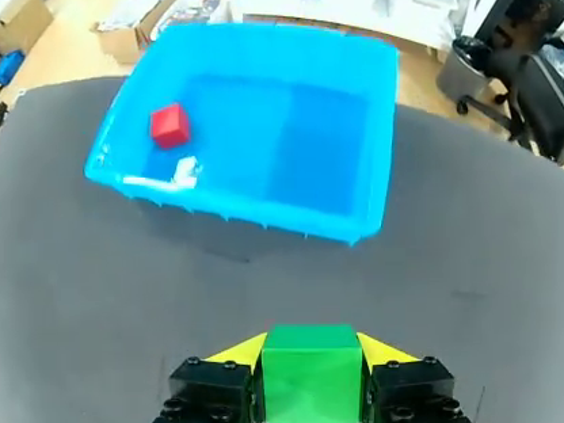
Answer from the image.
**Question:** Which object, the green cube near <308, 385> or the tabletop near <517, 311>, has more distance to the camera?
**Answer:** The tabletop.

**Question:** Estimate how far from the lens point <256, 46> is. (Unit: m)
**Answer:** 0.238 meters.

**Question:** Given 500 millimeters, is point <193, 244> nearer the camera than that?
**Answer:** Yes.

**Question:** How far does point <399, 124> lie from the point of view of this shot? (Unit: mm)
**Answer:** 257 millimeters.

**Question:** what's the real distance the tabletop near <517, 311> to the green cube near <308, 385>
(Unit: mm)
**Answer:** 245 millimeters.

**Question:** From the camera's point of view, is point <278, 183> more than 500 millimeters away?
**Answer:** No.

